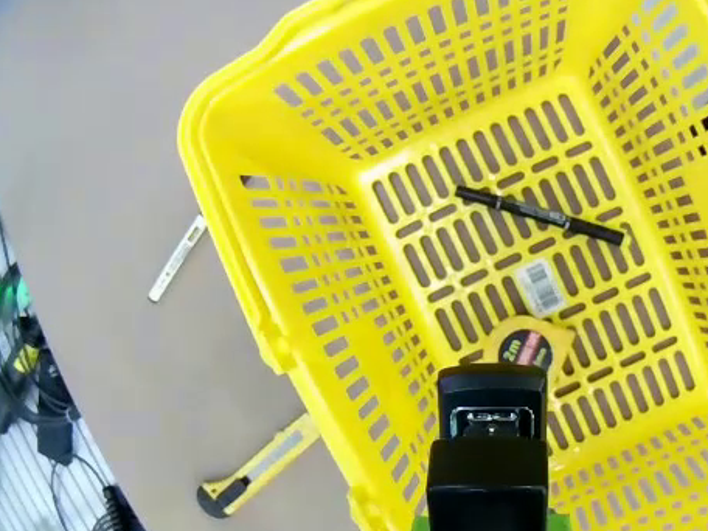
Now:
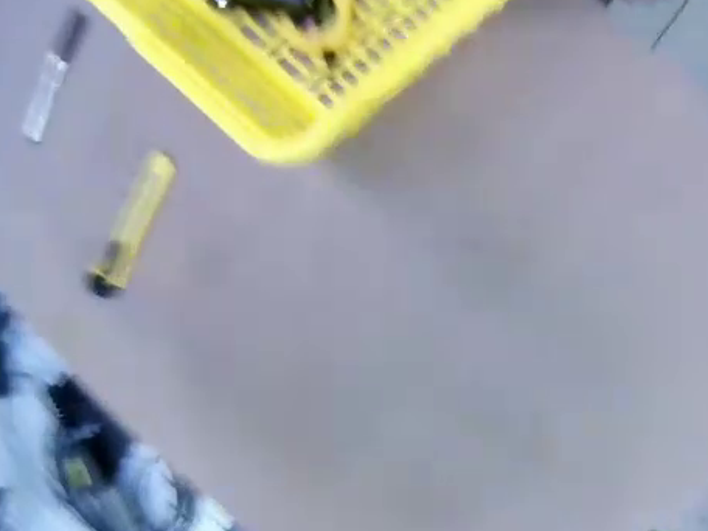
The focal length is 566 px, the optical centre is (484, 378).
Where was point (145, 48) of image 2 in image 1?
[364, 528]
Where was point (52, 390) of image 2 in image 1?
[108, 490]
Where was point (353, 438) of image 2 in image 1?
out of view
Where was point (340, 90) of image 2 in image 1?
hidden
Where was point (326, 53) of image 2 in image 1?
hidden
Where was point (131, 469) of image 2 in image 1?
out of view
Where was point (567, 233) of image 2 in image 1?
out of view
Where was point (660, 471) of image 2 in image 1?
out of view
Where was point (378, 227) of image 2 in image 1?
out of view
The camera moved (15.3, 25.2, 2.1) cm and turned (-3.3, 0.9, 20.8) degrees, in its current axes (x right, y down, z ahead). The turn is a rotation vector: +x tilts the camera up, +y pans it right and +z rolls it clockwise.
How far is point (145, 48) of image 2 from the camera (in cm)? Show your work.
In image 1: (364, 528)
Lens distortion: too large to triangulate
Depth by eye ≈ 23.2 cm
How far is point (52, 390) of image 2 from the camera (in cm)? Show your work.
In image 1: (108, 490)
Lens distortion: too large to triangulate
Depth by eye ≈ 58.5 cm
